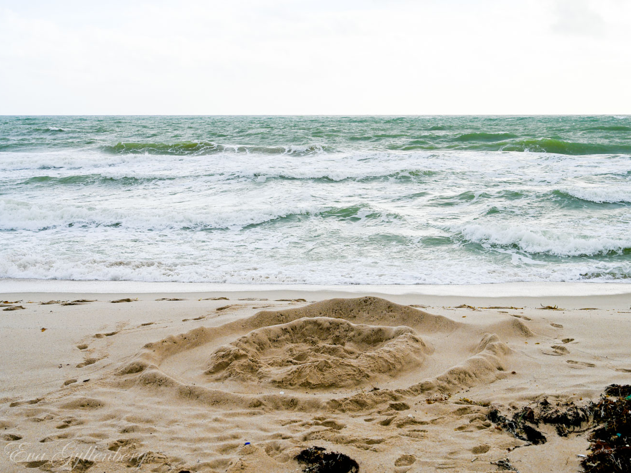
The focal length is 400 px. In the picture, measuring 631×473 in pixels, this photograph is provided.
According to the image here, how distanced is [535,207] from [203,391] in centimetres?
1024

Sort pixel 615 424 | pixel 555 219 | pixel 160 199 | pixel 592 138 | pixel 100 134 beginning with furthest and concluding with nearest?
pixel 100 134 > pixel 592 138 > pixel 160 199 > pixel 555 219 > pixel 615 424

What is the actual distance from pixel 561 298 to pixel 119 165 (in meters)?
19.2

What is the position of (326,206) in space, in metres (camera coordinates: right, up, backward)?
(0.29, 0.81, -10.96)

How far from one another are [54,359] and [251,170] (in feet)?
42.4

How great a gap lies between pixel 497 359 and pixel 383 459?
156cm

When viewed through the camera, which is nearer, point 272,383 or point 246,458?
point 246,458

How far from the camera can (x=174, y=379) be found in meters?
3.21

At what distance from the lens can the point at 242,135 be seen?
28.4 meters

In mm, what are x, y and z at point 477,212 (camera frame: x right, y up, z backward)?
(4168, 631, -10218)

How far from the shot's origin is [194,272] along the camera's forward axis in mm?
6832

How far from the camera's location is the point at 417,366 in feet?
10.9

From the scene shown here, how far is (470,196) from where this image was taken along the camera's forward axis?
1182 centimetres

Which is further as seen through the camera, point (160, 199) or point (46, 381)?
point (160, 199)

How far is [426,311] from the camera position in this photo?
14.4ft

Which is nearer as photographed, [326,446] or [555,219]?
[326,446]

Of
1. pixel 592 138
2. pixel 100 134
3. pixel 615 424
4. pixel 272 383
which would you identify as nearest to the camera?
pixel 615 424

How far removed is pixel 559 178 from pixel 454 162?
14.7 ft

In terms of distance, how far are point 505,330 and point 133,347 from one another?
3583 mm

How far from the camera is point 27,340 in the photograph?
163 inches

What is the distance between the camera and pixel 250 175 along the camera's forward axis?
1554 centimetres

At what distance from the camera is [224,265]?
7.13m

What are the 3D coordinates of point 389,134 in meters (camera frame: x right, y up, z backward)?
(4.94, 6.84, -26.81)
